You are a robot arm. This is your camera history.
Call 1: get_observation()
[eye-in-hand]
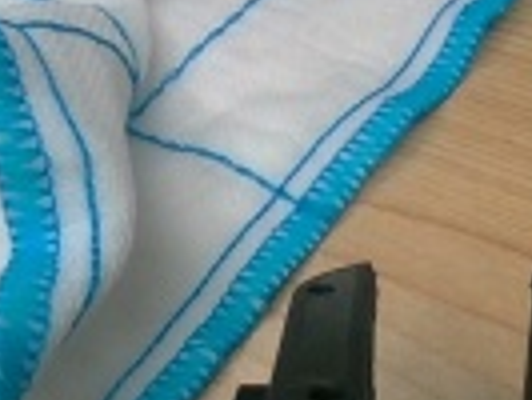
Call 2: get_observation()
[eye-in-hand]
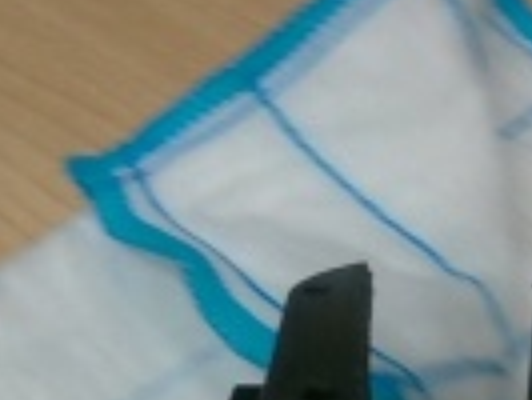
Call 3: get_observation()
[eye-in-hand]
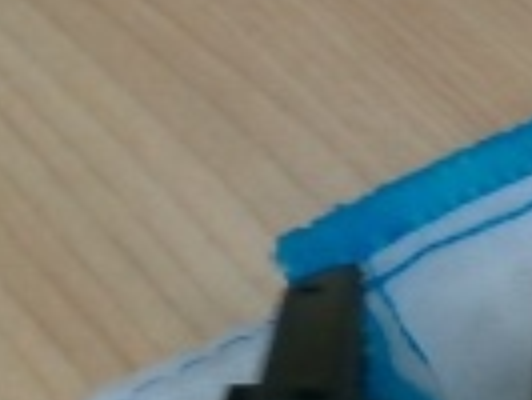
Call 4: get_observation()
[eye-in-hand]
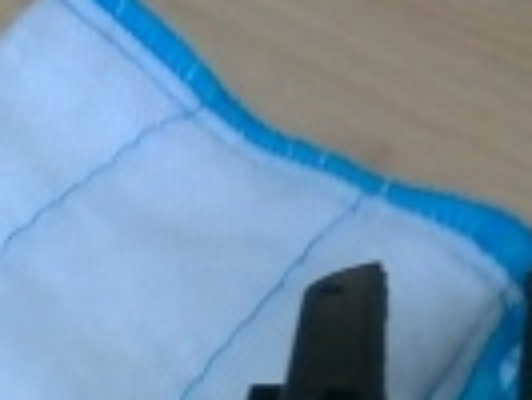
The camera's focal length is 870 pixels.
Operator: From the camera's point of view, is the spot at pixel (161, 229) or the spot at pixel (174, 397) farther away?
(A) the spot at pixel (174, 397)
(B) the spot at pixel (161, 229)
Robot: (B)
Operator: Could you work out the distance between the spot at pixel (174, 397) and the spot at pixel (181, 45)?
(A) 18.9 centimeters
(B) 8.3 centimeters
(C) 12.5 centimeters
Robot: (B)
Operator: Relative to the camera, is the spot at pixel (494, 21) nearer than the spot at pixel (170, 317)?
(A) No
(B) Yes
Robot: (A)
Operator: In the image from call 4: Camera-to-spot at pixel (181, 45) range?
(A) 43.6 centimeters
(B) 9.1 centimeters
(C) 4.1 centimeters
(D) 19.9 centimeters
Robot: (D)
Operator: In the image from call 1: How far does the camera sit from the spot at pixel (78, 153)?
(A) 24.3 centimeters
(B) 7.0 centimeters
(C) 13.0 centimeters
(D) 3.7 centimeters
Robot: (C)
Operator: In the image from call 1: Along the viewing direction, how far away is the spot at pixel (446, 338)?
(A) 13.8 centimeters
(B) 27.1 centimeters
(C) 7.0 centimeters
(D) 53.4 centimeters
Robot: (A)
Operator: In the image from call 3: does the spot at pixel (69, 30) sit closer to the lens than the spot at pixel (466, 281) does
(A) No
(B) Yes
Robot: (A)
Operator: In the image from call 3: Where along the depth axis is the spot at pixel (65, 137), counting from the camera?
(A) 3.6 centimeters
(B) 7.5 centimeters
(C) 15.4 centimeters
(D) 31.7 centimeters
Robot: (C)
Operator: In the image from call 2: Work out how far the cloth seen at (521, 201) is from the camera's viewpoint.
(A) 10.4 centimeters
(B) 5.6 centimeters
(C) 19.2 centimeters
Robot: (C)
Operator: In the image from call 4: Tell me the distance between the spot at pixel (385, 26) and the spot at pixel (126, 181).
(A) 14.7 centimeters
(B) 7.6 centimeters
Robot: (B)
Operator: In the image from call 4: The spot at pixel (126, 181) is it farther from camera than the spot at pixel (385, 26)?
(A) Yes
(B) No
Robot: (B)
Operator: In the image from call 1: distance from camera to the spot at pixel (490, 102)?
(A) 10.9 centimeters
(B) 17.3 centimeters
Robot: (B)
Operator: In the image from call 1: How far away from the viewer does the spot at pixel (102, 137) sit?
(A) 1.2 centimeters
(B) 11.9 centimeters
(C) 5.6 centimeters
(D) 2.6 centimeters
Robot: (B)
